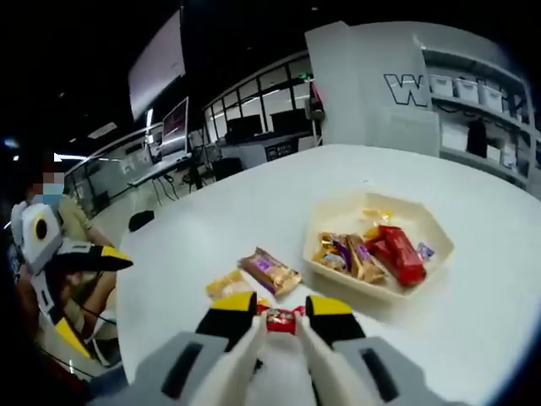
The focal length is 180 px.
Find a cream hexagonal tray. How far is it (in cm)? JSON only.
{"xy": [339, 215], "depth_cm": 28.3}
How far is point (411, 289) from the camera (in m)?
0.14
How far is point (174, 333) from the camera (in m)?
0.14
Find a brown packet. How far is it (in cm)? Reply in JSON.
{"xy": [276, 277], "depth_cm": 19.1}
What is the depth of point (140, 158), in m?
4.33
